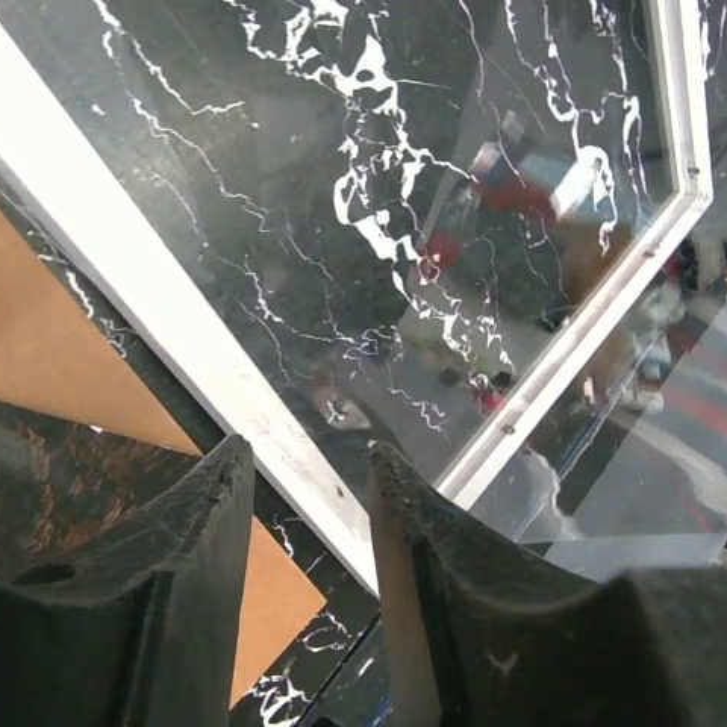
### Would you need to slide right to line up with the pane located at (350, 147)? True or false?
true

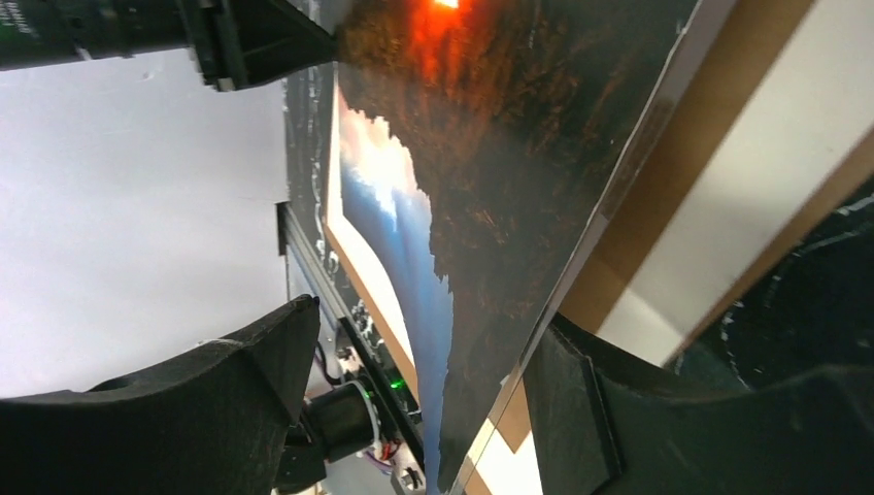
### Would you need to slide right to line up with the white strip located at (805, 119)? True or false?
true

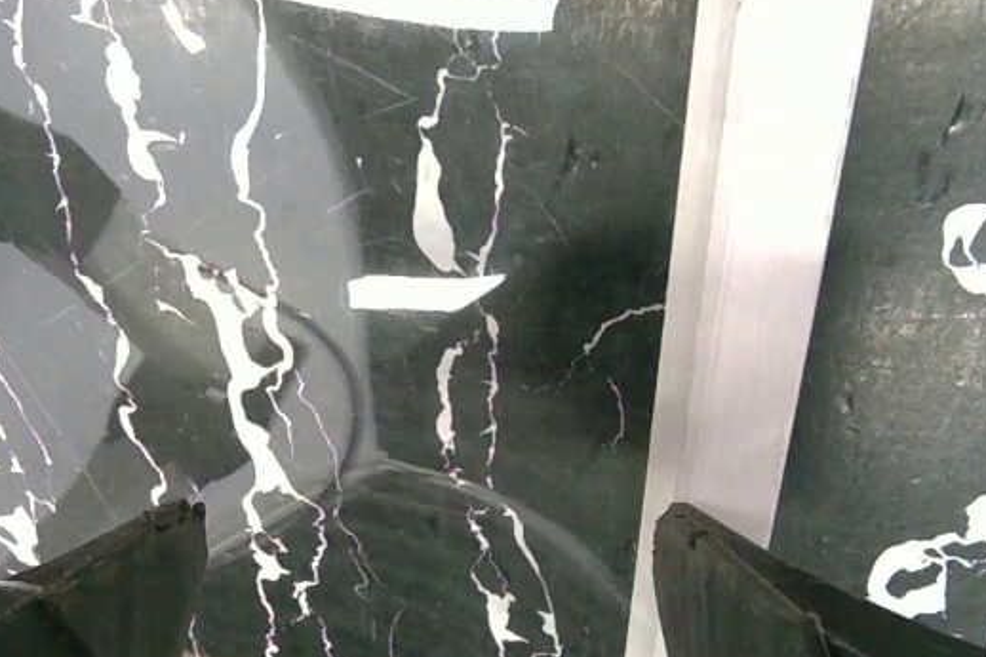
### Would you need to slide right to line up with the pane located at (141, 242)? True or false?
false

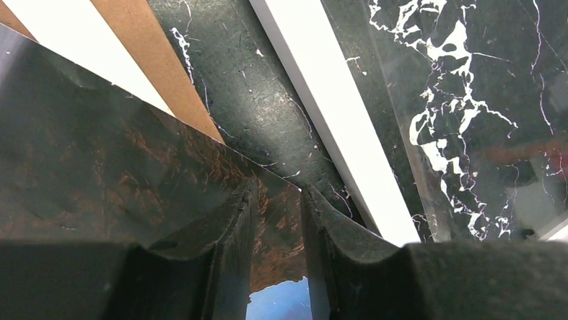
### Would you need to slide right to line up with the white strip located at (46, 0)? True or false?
false

